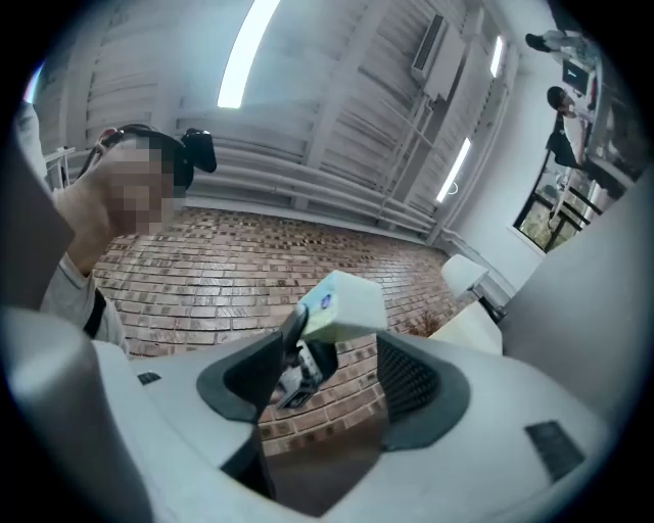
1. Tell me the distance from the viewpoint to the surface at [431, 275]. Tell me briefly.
The surface at [431, 275] has a depth from the camera of 171 cm.
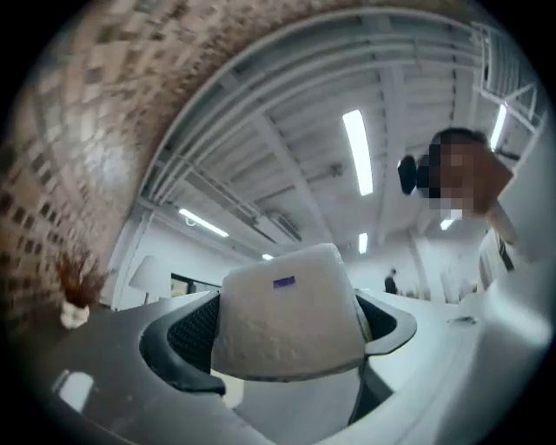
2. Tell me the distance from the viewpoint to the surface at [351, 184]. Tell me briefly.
The surface at [351, 184] has a depth from the camera of 231 cm.
